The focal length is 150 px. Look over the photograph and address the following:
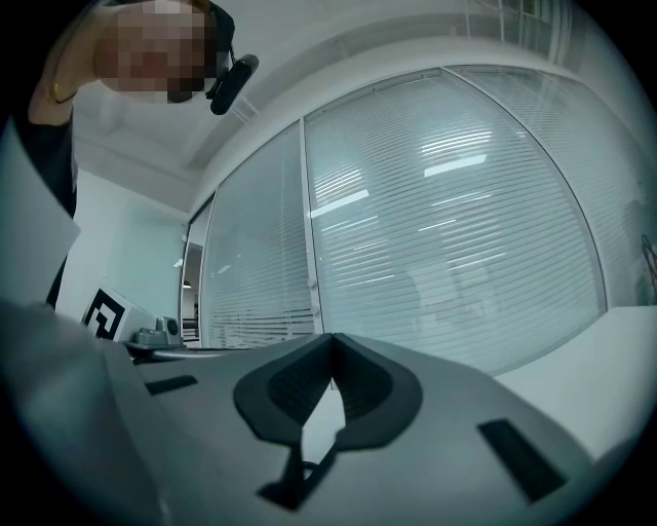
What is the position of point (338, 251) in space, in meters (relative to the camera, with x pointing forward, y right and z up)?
(0.532, 0.027, 0.033)

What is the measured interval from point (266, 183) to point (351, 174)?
0.55 m

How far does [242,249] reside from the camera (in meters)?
0.80

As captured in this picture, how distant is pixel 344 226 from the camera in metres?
0.54

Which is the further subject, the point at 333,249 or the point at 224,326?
the point at 224,326

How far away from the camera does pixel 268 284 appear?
65.5 centimetres

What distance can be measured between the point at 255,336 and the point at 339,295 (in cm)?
46.7

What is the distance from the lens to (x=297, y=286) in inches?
22.98

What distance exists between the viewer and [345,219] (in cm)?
54.3

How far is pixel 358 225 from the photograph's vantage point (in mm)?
516

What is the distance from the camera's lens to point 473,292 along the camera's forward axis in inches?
12.59

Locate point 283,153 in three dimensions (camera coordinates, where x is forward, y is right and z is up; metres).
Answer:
(0.836, -0.291, 0.668)

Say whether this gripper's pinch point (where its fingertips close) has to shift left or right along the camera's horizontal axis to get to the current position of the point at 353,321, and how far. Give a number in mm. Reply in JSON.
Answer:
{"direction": "right", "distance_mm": 79}

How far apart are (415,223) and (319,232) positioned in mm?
333

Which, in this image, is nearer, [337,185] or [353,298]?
[353,298]

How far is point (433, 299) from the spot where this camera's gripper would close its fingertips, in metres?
0.39

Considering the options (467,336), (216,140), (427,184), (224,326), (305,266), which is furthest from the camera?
(216,140)

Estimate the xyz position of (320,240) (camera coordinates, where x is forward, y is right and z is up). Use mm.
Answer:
(571, -36, 73)

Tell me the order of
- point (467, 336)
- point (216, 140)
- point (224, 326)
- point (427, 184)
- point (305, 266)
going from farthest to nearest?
point (216, 140)
point (224, 326)
point (305, 266)
point (427, 184)
point (467, 336)

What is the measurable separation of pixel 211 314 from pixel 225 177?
1.22 metres

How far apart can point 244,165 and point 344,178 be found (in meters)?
1.00

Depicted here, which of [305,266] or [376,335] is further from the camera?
[305,266]

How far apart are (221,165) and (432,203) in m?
2.09

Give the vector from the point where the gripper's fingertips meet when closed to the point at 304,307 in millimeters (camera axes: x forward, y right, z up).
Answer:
(444, -88, -119)

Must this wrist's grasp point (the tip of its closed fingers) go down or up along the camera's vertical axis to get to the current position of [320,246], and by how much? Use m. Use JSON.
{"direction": "up", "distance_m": 0.107}

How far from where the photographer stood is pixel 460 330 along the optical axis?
12.54 inches

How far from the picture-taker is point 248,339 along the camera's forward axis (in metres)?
0.65
